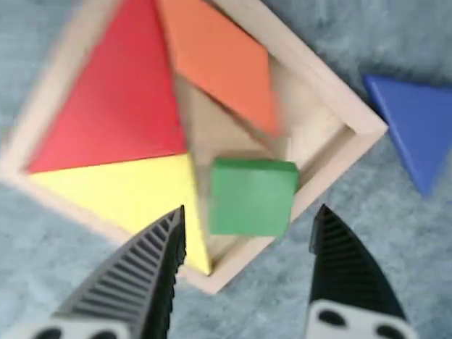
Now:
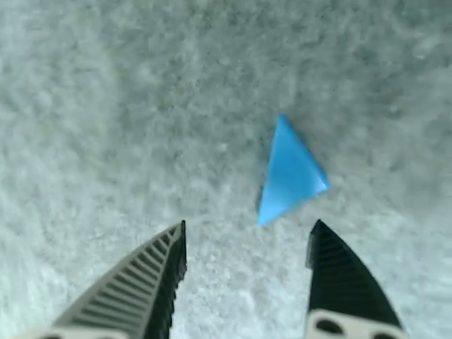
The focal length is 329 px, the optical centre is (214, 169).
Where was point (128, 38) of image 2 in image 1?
out of view
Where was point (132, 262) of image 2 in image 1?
on the gripper
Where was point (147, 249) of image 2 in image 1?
on the gripper
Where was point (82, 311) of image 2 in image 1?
on the gripper
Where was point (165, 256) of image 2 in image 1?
on the gripper
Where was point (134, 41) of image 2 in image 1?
out of view
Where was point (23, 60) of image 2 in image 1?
out of view
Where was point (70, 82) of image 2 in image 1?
out of view
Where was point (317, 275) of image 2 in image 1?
on the gripper
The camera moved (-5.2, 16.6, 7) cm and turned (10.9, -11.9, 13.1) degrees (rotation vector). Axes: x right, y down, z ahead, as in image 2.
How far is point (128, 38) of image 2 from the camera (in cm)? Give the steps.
Match in image 1: out of view, so can't triangulate
Estimated depth ≈ 12.4 cm
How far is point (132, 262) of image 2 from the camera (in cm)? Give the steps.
Match in image 1: it moves with the camera, so can't triangulate
Estimated depth ≈ 9.7 cm
